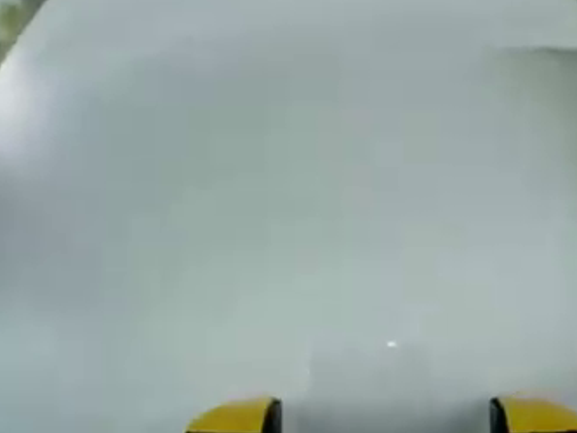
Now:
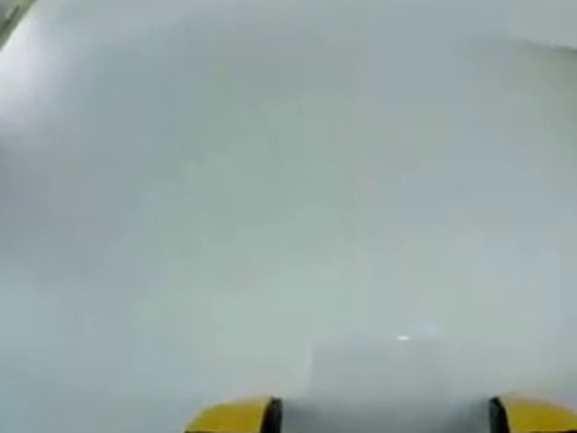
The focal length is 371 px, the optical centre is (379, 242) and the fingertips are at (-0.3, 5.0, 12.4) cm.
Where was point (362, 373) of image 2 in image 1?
[357, 378]
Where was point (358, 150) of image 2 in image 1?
[341, 165]
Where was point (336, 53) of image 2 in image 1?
[316, 71]
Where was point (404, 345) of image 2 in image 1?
[394, 351]
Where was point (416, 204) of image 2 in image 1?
[398, 215]
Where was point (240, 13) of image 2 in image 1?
[222, 37]
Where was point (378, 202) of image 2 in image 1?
[362, 215]
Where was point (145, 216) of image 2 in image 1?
[140, 241]
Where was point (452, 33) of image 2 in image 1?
[426, 45]
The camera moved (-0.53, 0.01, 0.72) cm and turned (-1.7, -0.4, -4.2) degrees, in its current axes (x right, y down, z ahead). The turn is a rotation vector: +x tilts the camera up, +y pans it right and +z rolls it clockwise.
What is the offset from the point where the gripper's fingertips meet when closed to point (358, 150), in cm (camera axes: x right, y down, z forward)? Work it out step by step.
In image 1: (341, 165)
Lens distortion: small
Corrected for the turn = (341, 165) rotated by (1.7, 0.4, 4.2) degrees = (350, 151)
Shift in x = 350 − 358 = -8 px, too small to triangulate
Depth by eye ≈ 15.7 cm
Right of the camera = (x − centre x) × depth / focal length = (358 − 379) × 15.7 / 371 = -0.9 cm
Down from the camera = (y − centre y) × depth / focal length = (150 − 242) × 15.7 / 371 = -3.9 cm
Offset = (right, down, depth) − fingertips = (-0.9, -3.9, 15.7) − (-0.3, 5.0, 12.4) = (-0.6, -8.9, 3.3) cm
Would the fingertips close on that exact spot? no
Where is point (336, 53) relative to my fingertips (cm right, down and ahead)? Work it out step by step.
In image 1: (316, 71)
Lens distortion: too large to triangulate
Depth by eye ≈ 17.8 cm
Right of the camera ≈ -2.3 cm
Down from the camera ≈ -10.0 cm
Offset = (right, down, depth) − fingertips = (-2.3, -10.0, 17.8) − (-0.3, 5.0, 12.4) = (-2.0, -15.0, 5.4) cm
Would the fingertips close on that exact spot? no
